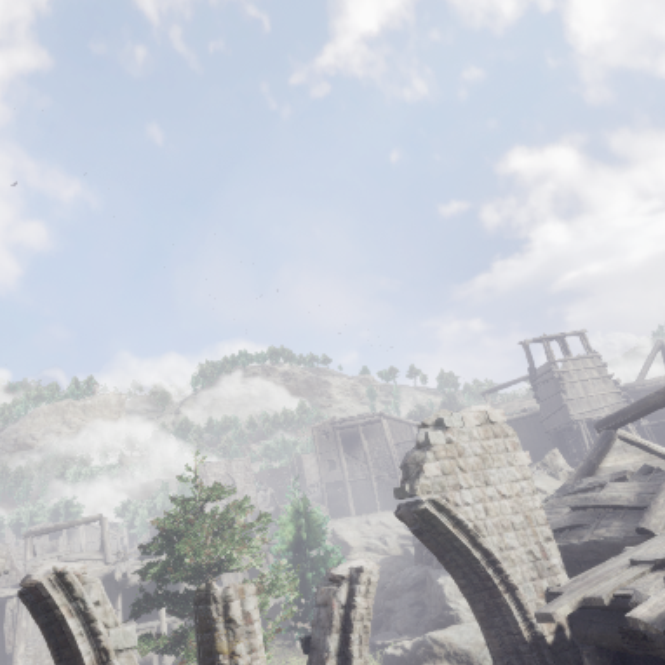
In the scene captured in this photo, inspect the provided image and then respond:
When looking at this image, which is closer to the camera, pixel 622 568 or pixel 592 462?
pixel 622 568

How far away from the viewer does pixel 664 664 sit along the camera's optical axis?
1187 cm

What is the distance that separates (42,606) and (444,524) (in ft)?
23.0

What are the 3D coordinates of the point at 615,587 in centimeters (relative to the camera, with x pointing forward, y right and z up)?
(937, 403, -373)

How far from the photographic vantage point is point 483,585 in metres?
11.4

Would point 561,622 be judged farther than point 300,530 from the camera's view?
No

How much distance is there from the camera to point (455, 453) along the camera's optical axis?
12158mm

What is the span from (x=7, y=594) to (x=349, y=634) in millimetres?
29035

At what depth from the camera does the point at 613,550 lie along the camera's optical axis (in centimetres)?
1265

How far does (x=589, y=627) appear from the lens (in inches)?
398

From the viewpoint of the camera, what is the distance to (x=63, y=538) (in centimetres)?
5032

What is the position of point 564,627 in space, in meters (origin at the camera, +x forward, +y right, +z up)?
(11.91, 4.22, -5.54)

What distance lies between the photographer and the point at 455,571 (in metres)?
11.3

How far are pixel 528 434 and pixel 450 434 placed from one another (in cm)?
3775

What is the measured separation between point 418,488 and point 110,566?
1090 inches

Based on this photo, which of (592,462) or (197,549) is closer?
(197,549)

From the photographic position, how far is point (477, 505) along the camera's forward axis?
39.2ft

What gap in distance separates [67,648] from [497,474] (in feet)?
28.5

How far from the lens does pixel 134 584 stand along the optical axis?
99.7 feet

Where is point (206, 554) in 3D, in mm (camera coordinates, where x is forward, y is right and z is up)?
(14963, -3488, -5886)

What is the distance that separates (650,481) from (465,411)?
459 cm

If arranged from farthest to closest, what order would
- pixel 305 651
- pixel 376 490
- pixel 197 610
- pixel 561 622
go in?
pixel 376 490
pixel 561 622
pixel 305 651
pixel 197 610

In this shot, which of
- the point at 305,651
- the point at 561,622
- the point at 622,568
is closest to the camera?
the point at 305,651
